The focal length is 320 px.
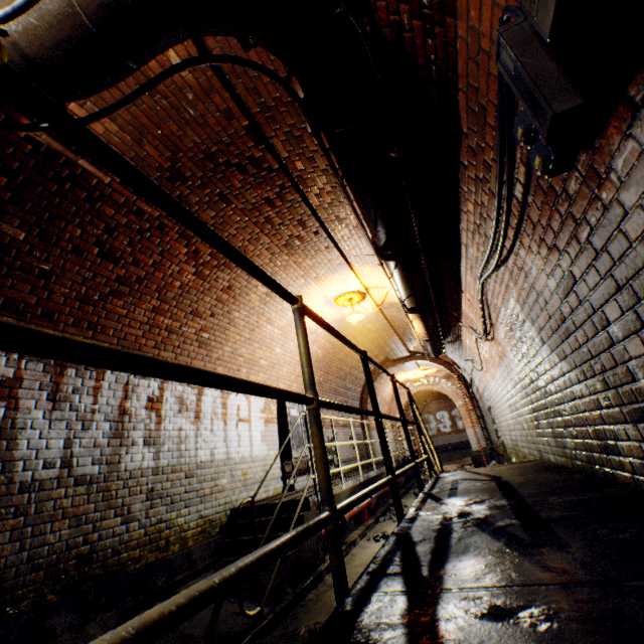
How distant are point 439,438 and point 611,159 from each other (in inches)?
1324

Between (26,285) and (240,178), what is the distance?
251 centimetres

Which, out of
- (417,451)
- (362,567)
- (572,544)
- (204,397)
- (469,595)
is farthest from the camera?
(417,451)

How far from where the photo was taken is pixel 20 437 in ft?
9.82

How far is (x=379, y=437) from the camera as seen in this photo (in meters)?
2.48

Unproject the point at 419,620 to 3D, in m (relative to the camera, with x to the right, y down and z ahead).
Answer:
(0.28, 0.86, 0.92)

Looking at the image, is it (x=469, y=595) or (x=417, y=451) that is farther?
(x=417, y=451)

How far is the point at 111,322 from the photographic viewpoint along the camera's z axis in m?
4.00

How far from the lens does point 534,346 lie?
289cm

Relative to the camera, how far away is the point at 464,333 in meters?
6.94

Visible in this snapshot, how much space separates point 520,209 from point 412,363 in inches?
517

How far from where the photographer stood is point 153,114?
3098 mm

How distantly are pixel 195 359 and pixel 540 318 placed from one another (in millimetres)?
4709

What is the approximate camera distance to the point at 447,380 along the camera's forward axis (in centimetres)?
1819

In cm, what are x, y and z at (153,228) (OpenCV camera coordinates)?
(-213, -118, 407)

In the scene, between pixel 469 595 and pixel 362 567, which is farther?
pixel 362 567

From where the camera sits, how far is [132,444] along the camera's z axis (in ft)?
13.0

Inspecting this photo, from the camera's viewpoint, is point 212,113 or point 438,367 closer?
point 212,113

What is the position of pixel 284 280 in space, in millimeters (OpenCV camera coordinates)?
(-732, -811, 6250)

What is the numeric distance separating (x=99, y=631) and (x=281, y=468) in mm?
4180

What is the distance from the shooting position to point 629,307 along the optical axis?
1.39 metres

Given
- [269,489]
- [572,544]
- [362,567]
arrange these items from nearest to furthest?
[572,544] → [362,567] → [269,489]

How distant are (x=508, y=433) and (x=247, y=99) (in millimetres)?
7213
